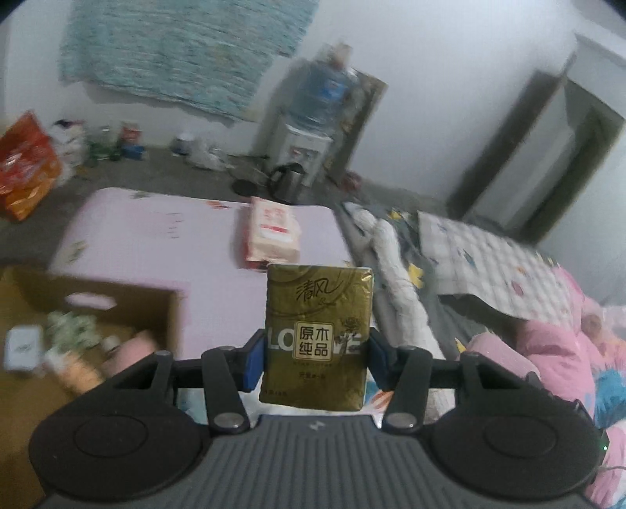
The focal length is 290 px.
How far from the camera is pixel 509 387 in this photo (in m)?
0.071

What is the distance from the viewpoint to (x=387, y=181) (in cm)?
216.6

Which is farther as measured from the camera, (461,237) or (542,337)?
(461,237)

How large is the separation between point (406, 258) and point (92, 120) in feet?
6.002

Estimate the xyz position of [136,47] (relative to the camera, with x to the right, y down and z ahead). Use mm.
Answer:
(-938, -1156, 993)

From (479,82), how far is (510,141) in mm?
597

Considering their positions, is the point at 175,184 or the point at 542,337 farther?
the point at 175,184

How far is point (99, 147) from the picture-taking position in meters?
1.204

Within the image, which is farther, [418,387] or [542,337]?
[542,337]

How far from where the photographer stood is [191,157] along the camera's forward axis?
4.877 ft

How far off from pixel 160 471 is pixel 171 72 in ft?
5.743

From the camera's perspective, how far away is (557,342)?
523 mm

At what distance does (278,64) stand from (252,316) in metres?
1.507

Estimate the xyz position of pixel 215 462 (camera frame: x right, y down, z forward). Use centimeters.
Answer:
(-2.0, 3.9, 4.7)

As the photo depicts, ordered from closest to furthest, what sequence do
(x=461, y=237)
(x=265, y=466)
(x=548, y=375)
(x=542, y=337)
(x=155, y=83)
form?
1. (x=265, y=466)
2. (x=548, y=375)
3. (x=542, y=337)
4. (x=461, y=237)
5. (x=155, y=83)

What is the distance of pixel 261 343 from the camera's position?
0.403 feet

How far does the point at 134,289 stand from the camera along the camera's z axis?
323 millimetres

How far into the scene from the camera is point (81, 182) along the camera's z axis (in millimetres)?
1106

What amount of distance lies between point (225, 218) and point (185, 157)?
3.868ft

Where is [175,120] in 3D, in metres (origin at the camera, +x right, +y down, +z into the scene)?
(-0.820, -0.866, 1.428)

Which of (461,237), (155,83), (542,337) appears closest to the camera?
(542,337)

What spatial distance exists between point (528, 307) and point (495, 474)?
34.36 inches

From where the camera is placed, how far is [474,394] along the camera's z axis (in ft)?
0.217
